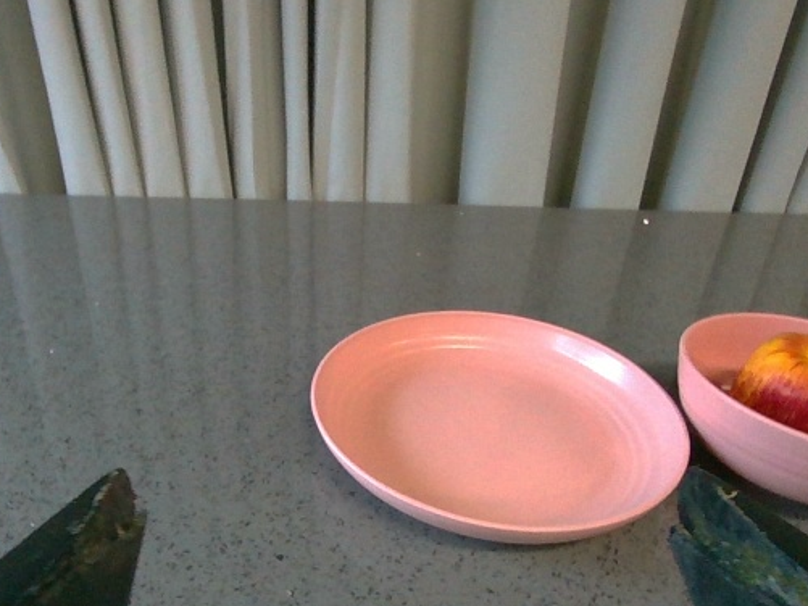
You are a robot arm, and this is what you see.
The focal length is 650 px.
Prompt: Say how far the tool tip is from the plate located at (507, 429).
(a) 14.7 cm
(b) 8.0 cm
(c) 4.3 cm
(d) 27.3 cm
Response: (d) 27.3 cm

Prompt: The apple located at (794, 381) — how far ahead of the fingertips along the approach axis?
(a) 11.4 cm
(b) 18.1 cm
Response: (b) 18.1 cm

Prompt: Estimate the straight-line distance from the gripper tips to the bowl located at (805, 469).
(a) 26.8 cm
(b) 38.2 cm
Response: (a) 26.8 cm

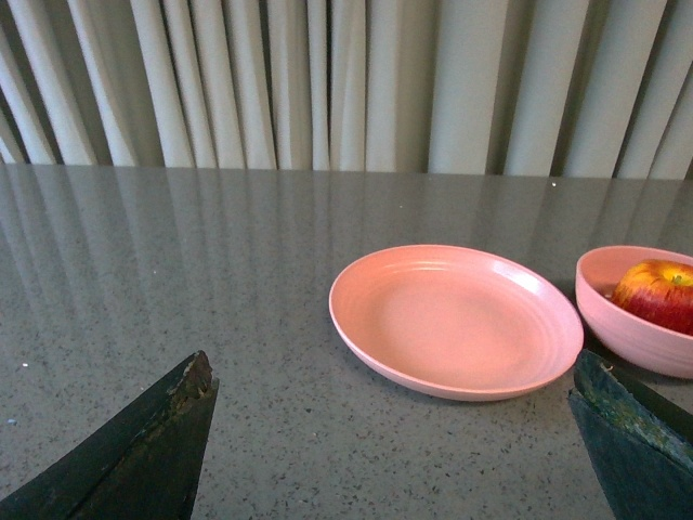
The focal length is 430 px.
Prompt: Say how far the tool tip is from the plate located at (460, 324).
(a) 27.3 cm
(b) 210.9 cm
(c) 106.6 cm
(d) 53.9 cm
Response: (a) 27.3 cm

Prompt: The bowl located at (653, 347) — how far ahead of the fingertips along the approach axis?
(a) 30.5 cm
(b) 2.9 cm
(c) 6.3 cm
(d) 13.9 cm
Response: (d) 13.9 cm

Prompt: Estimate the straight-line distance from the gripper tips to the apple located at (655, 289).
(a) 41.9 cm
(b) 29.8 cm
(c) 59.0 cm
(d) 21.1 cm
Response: (b) 29.8 cm

